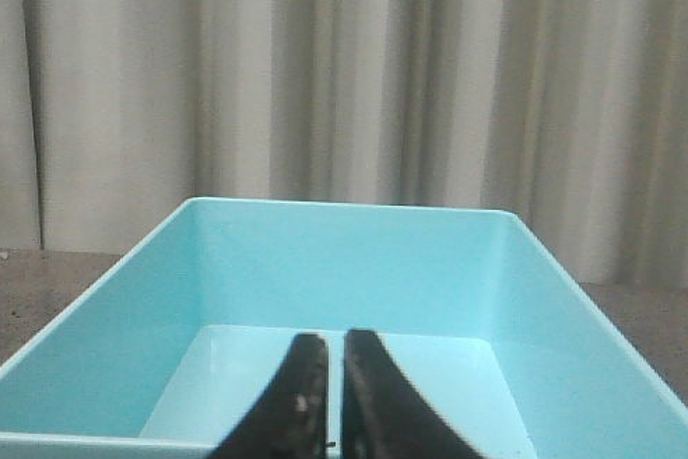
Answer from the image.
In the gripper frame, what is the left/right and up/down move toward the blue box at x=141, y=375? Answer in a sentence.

It's 0.104 metres to the left and 0.146 metres down.

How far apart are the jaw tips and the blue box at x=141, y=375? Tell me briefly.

About 0.296 metres straight-line.

